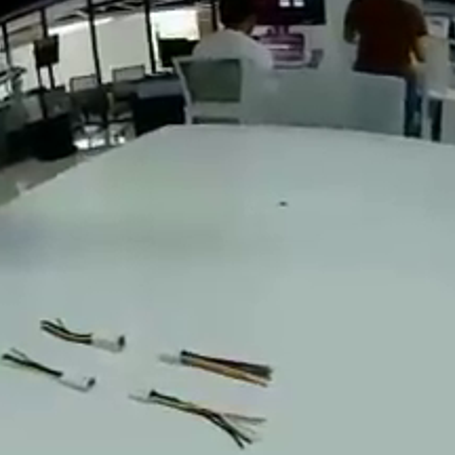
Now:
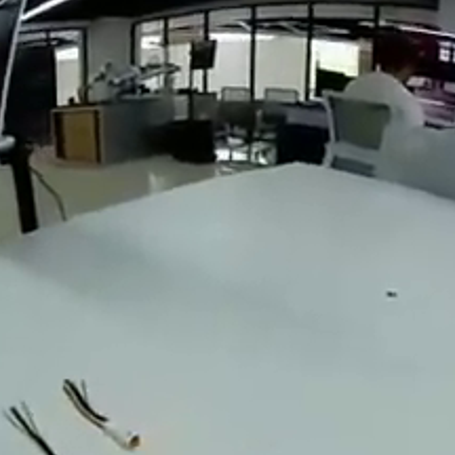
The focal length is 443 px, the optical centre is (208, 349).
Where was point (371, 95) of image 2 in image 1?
[220, 52]
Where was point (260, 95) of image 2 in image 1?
[107, 79]
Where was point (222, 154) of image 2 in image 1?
[81, 144]
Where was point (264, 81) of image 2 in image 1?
[109, 63]
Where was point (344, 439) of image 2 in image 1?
[281, 299]
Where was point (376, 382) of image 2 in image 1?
[291, 260]
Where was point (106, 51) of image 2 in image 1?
out of view
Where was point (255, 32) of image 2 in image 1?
[93, 18]
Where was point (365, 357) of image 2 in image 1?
[276, 247]
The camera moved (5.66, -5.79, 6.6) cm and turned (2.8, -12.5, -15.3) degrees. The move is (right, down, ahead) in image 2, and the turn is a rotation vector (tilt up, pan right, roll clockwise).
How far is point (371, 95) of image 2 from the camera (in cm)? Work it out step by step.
Match in image 1: (220, 52)
Lens distortion: too large to triangulate
Depth by eye ≈ 185.6 cm
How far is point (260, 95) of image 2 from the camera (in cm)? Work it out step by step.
Match in image 1: (107, 79)
Lens distortion: too large to triangulate
Depth by eye ≈ 507.3 cm
